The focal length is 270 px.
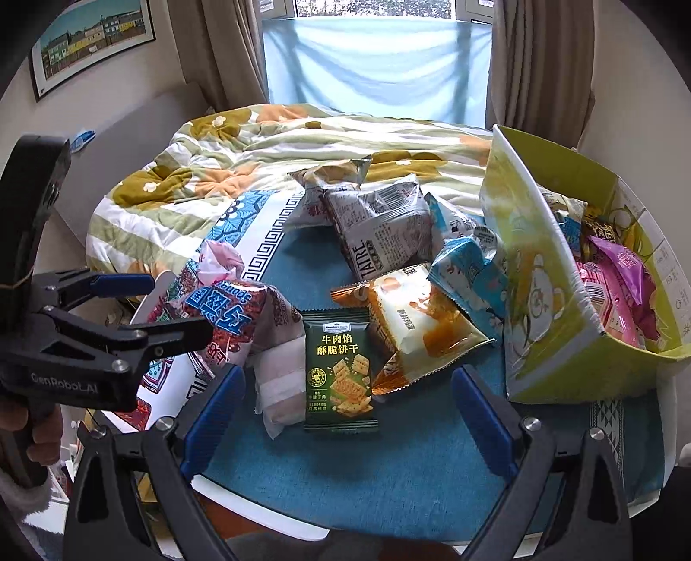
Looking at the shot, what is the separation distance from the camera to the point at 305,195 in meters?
0.28

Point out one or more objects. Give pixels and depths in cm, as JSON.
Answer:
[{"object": "light blue packet", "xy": [471, 276], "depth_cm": 18.4}, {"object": "orange packet", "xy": [415, 328], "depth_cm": 16.9}, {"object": "yellow-green box", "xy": [544, 302], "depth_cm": 14.0}, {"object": "dark green cracker packet", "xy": [339, 371], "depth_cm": 17.0}]

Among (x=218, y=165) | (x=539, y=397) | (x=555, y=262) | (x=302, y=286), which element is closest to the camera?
(x=555, y=262)

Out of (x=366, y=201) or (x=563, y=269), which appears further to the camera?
(x=366, y=201)

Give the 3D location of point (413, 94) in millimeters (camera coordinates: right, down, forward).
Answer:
(345, -1034, 1056)

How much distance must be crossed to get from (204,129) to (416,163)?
2.903 feet

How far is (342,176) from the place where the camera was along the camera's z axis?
275mm

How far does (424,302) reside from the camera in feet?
0.59

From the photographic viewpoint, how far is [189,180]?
0.75m

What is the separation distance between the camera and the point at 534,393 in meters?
0.15

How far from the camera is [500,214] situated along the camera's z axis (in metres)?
0.23

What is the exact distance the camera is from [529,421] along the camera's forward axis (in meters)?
0.06

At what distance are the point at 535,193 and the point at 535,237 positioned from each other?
0.114 feet

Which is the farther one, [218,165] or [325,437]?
[218,165]

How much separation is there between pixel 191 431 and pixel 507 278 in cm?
23.5

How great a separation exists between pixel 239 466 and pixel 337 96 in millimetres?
1551

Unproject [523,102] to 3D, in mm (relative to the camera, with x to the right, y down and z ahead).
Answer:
(819, -887, 775)

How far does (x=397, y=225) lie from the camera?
0.23 meters
